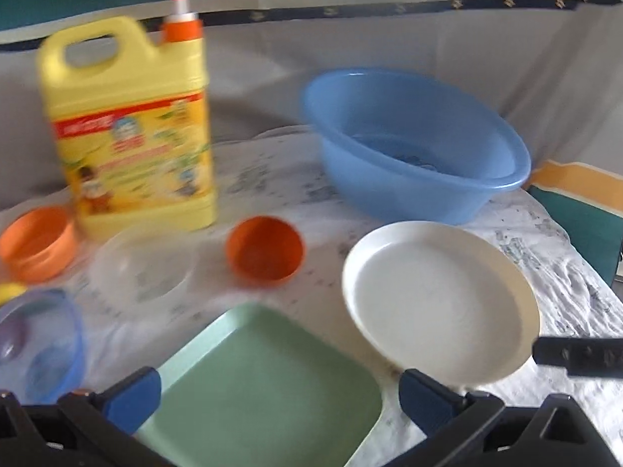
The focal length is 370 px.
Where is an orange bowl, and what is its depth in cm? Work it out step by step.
Position in the image: (264, 247)
Endpoints: (225, 251), (305, 251)
Apparent size = 305 − 225 = 80 px
True size ≈ 6.7 cm
Depth = focal length × true size / apparent size = 370 × 6.7 / 80 = 31.0 cm
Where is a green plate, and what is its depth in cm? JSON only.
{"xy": [256, 394], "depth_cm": 25.6}
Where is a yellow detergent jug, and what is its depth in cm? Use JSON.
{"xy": [128, 115], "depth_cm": 27.8}
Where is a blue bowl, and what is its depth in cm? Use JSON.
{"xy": [409, 147], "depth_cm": 49.6}
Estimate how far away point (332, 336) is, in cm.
29.2
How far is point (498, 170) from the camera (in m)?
0.378
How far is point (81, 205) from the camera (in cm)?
33.3
